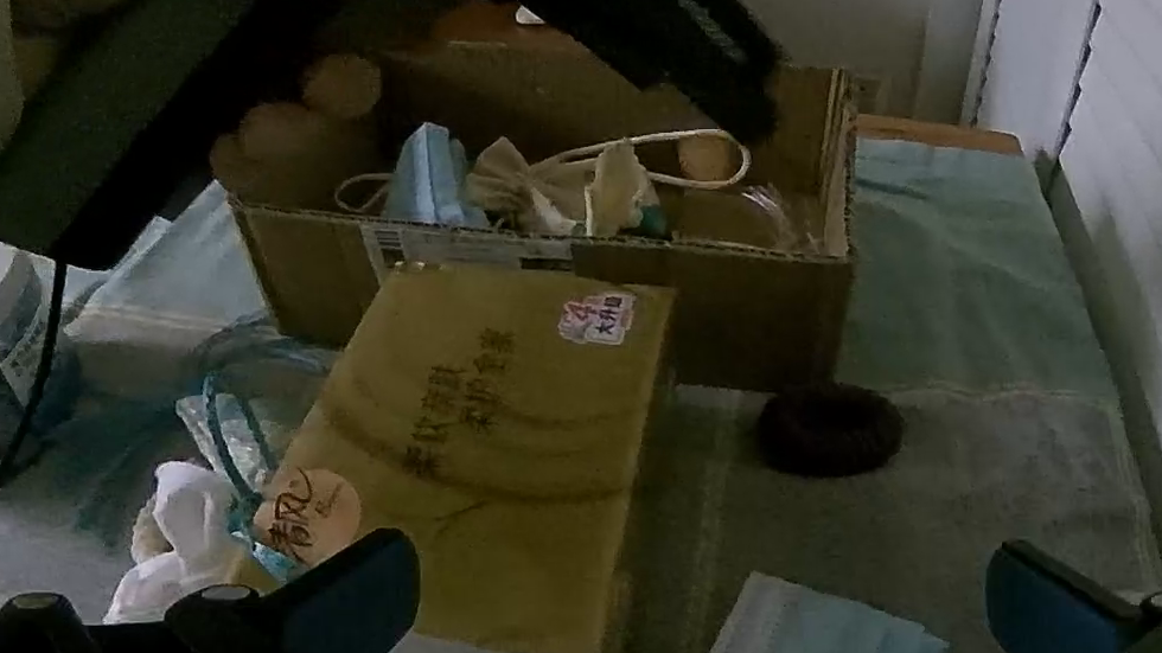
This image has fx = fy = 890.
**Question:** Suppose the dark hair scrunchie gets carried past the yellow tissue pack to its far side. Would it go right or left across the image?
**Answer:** left

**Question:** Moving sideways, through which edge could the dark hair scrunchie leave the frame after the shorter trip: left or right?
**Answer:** right

